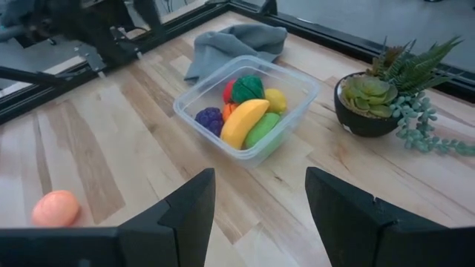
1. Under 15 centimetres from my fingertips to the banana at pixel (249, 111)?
no
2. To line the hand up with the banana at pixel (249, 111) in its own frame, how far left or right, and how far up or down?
0.4 centimetres right, 3.0 centimetres down
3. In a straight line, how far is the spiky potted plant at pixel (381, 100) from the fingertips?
26.4 centimetres
